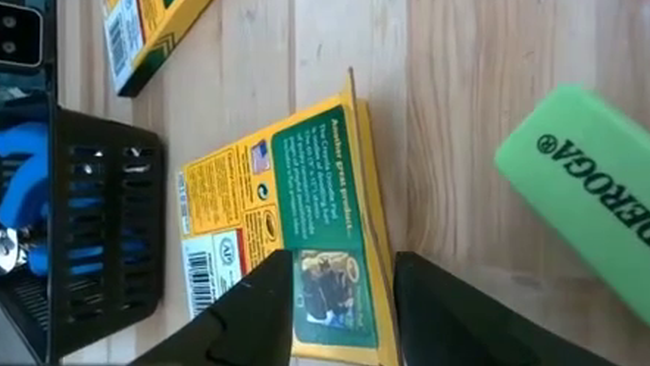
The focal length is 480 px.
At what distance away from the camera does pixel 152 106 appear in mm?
225

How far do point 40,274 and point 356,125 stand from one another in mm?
209

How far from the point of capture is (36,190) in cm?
22.5

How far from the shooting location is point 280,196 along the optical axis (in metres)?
0.132

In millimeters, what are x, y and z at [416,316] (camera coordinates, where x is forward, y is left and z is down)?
(88, -17, 24)

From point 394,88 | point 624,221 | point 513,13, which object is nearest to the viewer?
point 624,221

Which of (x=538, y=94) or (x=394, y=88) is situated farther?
(x=394, y=88)

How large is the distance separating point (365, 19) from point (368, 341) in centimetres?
8.1

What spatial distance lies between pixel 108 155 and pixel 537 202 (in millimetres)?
170

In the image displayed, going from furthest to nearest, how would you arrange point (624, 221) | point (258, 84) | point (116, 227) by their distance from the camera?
1. point (116, 227)
2. point (258, 84)
3. point (624, 221)

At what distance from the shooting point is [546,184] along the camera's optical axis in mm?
83

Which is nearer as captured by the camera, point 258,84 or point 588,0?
point 588,0

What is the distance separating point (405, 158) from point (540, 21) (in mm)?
41

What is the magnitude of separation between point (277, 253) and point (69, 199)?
120 millimetres

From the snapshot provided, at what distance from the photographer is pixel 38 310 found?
0.220m

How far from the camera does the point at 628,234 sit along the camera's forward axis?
2.95 inches

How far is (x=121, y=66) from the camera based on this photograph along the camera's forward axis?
0.227 meters

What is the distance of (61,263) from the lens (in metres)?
0.178

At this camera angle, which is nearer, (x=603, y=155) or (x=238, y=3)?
(x=603, y=155)

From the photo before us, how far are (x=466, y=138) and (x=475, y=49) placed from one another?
0.063 feet

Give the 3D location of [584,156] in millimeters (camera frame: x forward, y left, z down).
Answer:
(79, -42, -4)

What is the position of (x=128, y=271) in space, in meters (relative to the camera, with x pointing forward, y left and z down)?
(0.204, 0.086, 0.039)

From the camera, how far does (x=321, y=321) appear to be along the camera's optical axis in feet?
0.400
